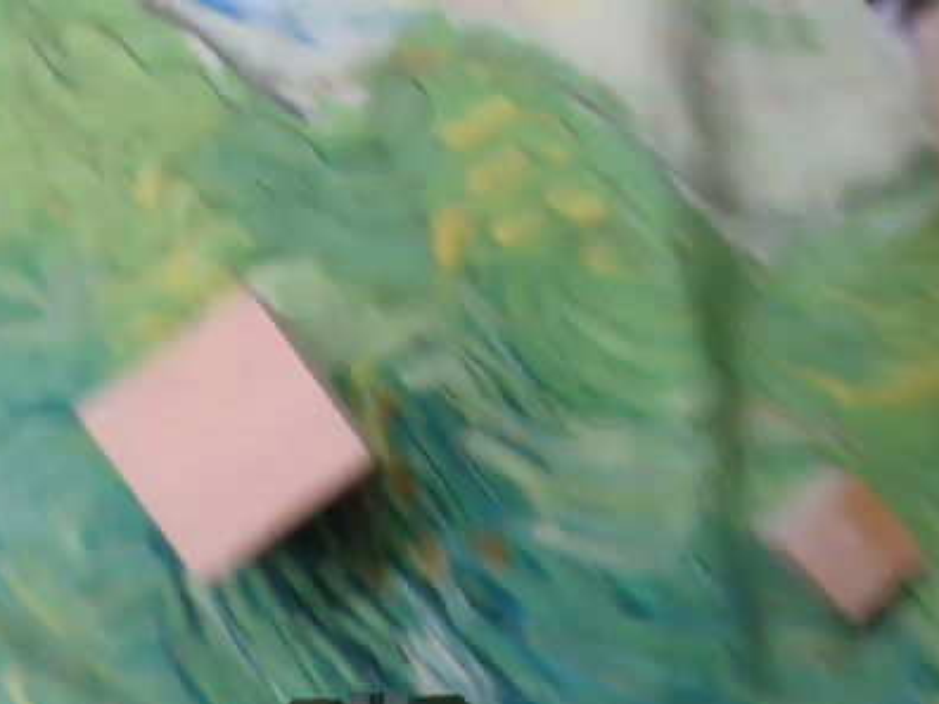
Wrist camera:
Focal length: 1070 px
The block located at (840, 536) less wide than 0.1 metres? yes
